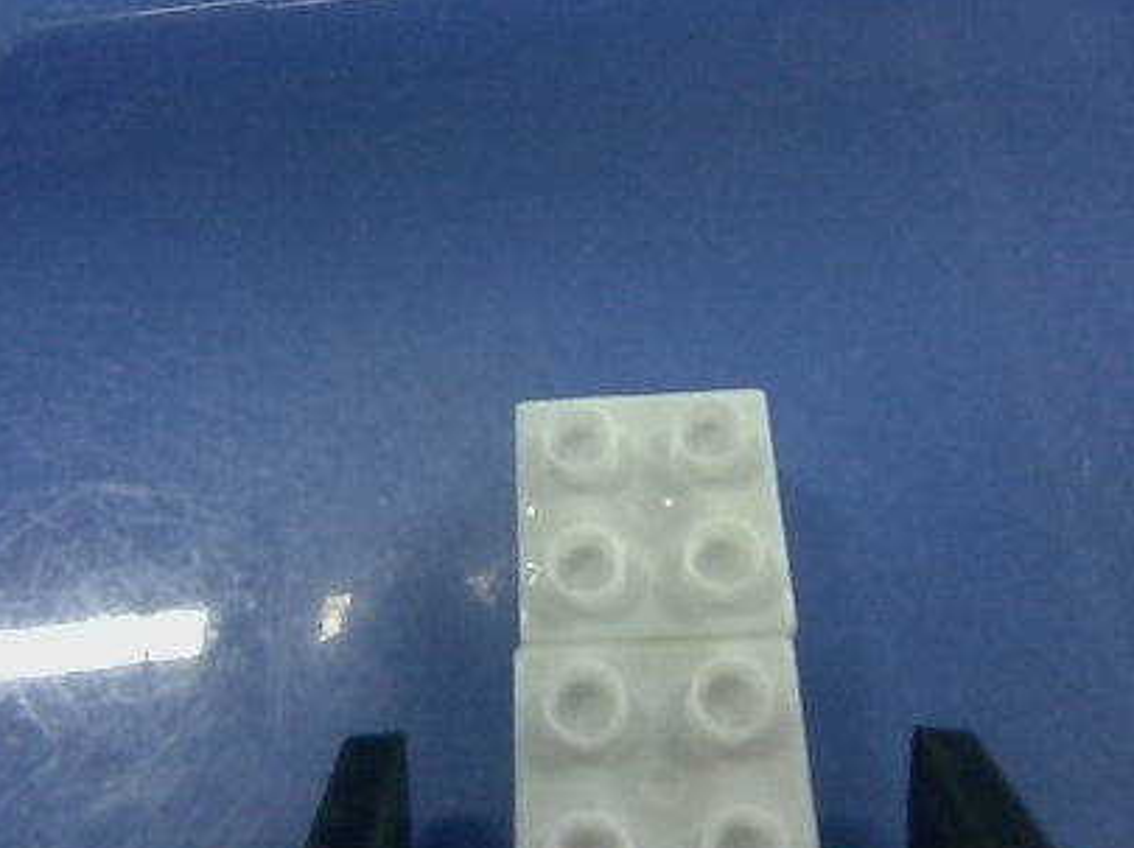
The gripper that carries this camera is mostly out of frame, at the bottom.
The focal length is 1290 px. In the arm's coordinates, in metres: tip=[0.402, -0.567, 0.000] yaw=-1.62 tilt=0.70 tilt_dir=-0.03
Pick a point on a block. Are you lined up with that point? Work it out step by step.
Block: pixel (651, 527)
Where the gripper would land if lowered straight down: (658, 807)
Error right in the picture: about 0.001 m
Error up in the picture: about 0.026 m
Picture right, in the arm's axes = (cos(yaw), sin(yaw)) = (cos(-1.62), sin(-1.62)) = (-0.049, -0.999)
Picture up, in the arm's axes = (-sin(yaw), cos(yaw)) = (0.999, -0.049)
Move = error right * picture right + error up * picture up = 0.001 * (-0.049, -0.999) + 0.026 * (0.999, -0.049) = (0.026, -0.002) m
Goal = tip + move = (0.402, -0.567) + (0.026, -0.002) = (0.428, -0.569) m
Distance to move = sqrt(0.026^2 + (-0.002)^2) = 0.026 m
Lined up (within 0.02 m)? 0.026 >= 0.02, so no
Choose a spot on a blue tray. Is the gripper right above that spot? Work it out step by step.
Blue tray: pixel (950, 76)
Where the gripper would land if lowered straight down: (658, 807)
Error right in the picture: about 0.055 m
Error up in the picture: about 0.116 m
Picture right, in the arm's axes = (cos(yaw), sin(yaw)) = (cos(-1.62), sin(-1.62)) = (-0.049, -0.999)
Picture up, in the arm's axes = (-sin(yaw), cos(yaw)) = (0.999, -0.049)
Move = error right * picture right + error up * picture up = 0.055 * (-0.049, -0.999) + 0.116 * (0.999, -0.049) = (0.113, -0.061) m
Goal = tip + move = (0.402, -0.567) + (0.113, -0.061) = (0.515, -0.628) m
Distance to move = sqrt(0.113^2 + (-0.061)^2) = 0.128 m
Lined up (within 0.02 m)? 0.128 >= 0.02, so no
